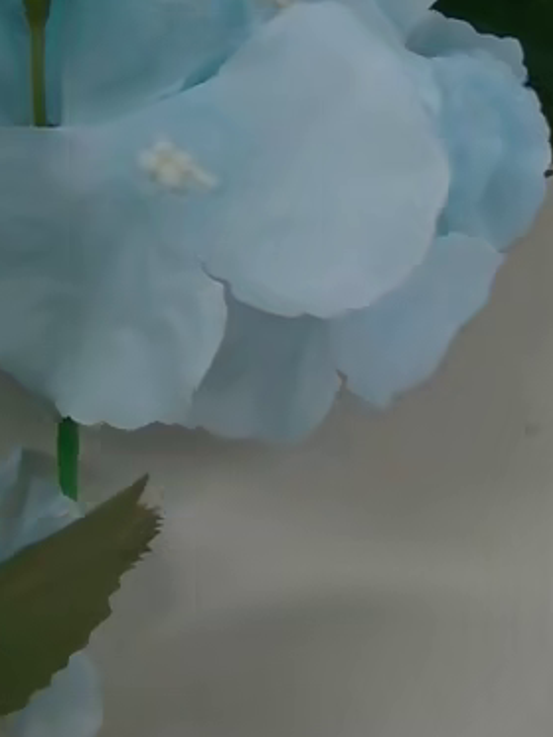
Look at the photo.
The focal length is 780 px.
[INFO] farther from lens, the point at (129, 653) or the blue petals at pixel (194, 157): point at (129, 653)
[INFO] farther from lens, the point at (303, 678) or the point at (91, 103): point at (303, 678)
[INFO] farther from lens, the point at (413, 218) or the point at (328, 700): point at (328, 700)
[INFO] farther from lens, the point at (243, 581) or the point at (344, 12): point at (243, 581)
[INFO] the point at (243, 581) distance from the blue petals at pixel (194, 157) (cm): 12.3
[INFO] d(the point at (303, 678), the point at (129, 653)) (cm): 4.4
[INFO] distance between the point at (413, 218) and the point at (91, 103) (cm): 4.4
